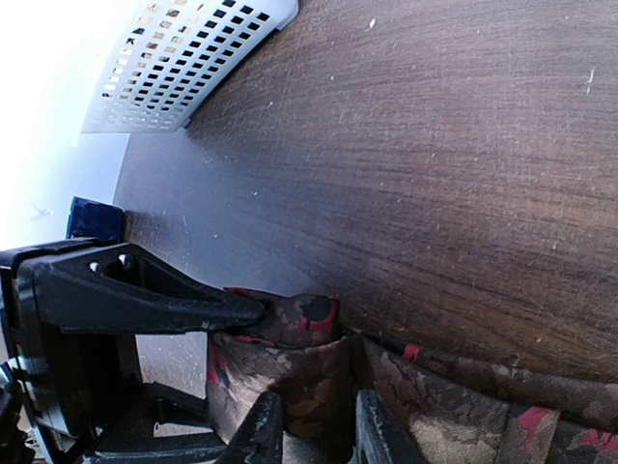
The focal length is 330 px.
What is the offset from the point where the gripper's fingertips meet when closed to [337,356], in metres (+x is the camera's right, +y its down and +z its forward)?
(0.006, -0.017, 0.002)

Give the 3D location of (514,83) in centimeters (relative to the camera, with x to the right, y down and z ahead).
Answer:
(6.8, -5.0, 8.9)

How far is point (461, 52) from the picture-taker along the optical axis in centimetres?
10.5

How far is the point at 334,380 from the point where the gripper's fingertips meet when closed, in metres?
0.010

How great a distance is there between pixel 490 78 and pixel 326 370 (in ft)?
0.366

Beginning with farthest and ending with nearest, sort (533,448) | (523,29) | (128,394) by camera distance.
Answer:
(128,394), (523,29), (533,448)

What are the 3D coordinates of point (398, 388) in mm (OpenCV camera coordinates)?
(27, 51, 95)

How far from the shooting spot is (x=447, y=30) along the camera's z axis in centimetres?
11.1

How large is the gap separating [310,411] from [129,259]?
9.6cm

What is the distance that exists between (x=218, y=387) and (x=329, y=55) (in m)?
0.166

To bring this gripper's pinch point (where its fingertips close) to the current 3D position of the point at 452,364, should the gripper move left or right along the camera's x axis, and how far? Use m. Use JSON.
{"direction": "right", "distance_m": 0.042}

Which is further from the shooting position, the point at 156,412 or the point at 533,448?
the point at 156,412

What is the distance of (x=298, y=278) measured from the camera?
14.7cm

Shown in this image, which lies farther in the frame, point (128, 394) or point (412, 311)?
point (128, 394)

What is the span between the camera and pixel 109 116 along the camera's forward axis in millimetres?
232

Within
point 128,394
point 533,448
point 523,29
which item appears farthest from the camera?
point 128,394

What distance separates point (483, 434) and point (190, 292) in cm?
11.4

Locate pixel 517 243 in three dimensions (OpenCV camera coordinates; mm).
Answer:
(60, 4, 84)

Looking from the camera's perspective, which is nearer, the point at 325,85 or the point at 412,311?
the point at 412,311

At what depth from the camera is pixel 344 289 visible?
0.128 meters

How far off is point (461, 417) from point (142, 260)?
0.442 feet

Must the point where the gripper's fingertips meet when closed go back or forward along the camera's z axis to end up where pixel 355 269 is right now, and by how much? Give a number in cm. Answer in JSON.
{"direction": "forward", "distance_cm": 3.4}

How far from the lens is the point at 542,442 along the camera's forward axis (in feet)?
0.198

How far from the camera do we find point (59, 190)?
520mm

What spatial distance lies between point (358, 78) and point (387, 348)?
0.387ft

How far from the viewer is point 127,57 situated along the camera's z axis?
0.174m

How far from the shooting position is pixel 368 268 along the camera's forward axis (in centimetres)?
12.2
